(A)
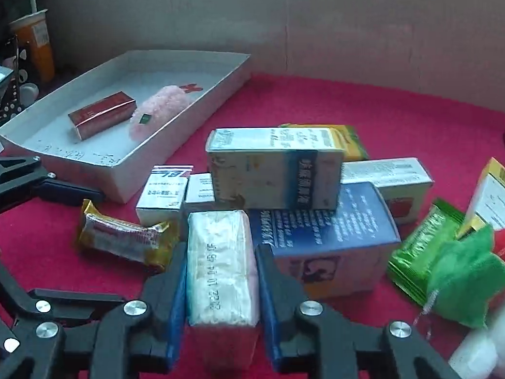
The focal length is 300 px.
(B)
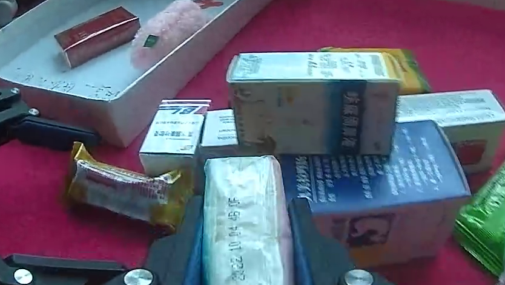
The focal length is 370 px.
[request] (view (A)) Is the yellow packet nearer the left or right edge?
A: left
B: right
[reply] A
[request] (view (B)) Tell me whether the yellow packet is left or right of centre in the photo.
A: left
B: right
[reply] A
